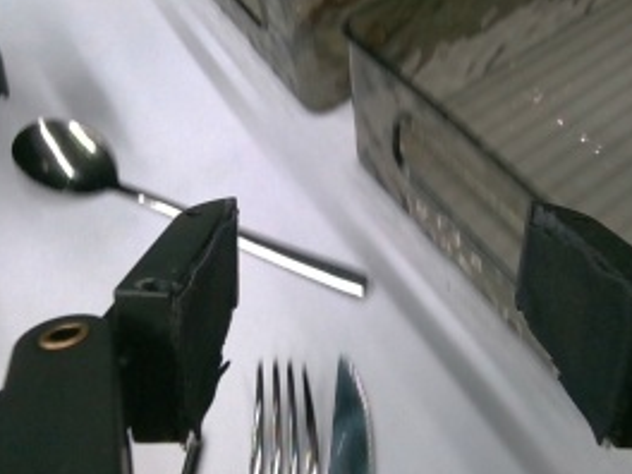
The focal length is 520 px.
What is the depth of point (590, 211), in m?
0.218
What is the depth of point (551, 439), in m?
0.174
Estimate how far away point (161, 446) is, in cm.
18.5
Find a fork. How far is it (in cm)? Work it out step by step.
Position in the image: (295, 460)
Edges: (254, 422), (314, 422)
Size in pixels = 314 - 254 = 60 px
True size ≈ 2.2 cm
Depth = focal length × true size / size in pixels = 520 × 2.2 / 60 = 19.1 cm
